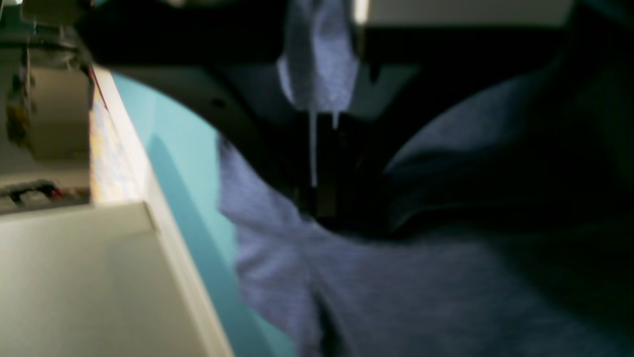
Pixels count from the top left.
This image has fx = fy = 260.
> Give me the direct distance from the point at column 68, row 160 to the point at column 551, row 309. (Unit: mm)
4663 millimeters
> Looking at this photo, would you say the point at column 532, row 126 is nearer to the camera than the point at column 60, row 283?
Yes
> From the point at column 150, row 95, how far is the point at column 60, row 283? (Unit: mm)
346 millimeters
> Estimate the depth separation of the point at column 119, row 90 relative to the point at column 551, row 309. (Unit: mm)
522 millimeters
> What is the distance between the camera and the point at column 68, row 160? (Unit: mm)
3408 millimeters
> What is the distance between the point at column 119, row 90 and the point at column 532, row 126, measured point to point? (Unit: mm)
806 millimeters
> depth check: the point at column 150, row 95 beyond the point at column 198, row 127?
Yes
